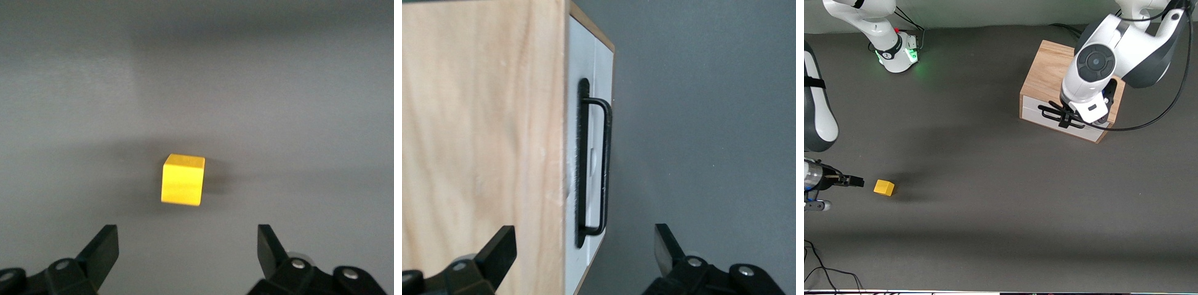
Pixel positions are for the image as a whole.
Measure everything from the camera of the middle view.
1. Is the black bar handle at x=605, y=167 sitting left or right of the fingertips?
Right.
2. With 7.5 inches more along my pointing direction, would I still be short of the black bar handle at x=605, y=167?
No.
